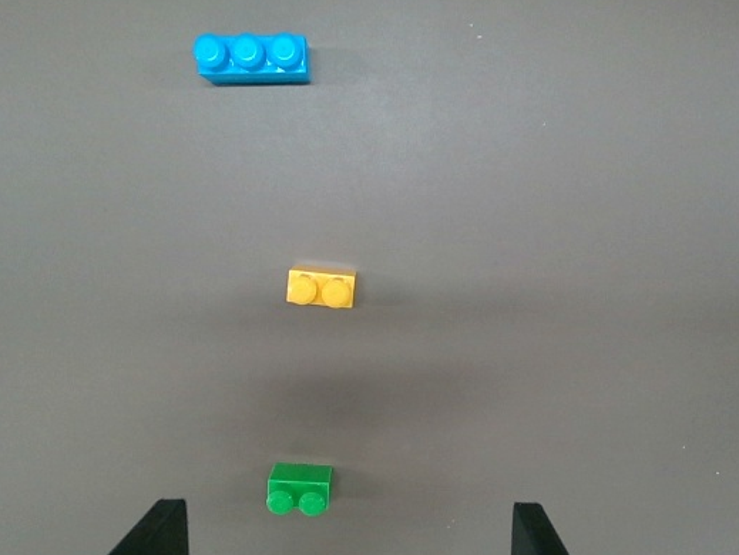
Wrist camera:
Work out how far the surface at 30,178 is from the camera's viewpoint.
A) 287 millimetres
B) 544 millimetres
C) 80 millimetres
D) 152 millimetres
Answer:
B)
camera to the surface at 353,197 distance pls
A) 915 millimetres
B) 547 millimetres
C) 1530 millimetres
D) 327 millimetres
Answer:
B)
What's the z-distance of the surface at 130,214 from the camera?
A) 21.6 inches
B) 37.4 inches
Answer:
A)
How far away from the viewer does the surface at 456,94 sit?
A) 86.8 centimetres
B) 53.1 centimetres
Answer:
B)
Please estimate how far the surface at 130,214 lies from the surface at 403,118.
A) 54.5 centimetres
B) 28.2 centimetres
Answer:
B)
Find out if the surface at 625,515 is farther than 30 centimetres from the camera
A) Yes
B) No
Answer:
A)
